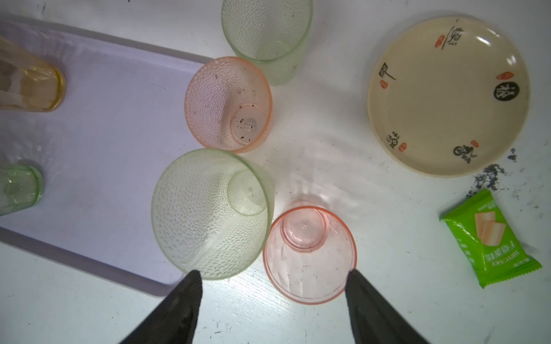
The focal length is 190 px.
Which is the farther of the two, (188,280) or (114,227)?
(114,227)

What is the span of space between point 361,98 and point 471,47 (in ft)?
0.380

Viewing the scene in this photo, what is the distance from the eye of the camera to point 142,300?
251 millimetres

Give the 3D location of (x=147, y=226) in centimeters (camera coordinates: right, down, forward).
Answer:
(-16.2, 7.0, 24.6)

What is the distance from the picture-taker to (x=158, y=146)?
0.796ft

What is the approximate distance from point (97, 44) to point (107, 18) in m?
0.035

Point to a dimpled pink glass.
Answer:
(228,103)

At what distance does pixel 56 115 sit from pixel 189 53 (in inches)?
7.83

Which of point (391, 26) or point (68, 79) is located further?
point (68, 79)

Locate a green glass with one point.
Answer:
(17, 191)

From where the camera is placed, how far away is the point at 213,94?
0.187 metres

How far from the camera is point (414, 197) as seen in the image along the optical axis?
216mm

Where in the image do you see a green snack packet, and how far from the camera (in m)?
(488, 238), 0.192 m

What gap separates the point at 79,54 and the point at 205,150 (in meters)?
0.281

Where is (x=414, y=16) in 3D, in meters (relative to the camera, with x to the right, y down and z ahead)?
(0.155, -0.158, 0.214)

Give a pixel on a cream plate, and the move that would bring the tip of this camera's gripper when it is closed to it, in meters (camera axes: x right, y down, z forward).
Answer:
(446,95), offset (0.187, -0.125, 0.114)

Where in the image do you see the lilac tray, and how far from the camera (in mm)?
(104, 134), 250 mm

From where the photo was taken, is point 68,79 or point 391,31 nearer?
point 391,31

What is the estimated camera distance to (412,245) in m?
0.217

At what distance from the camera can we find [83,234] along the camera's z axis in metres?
0.255

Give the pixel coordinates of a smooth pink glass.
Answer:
(310, 255)

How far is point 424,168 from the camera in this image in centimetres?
20.3

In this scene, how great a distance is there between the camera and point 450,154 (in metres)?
0.206
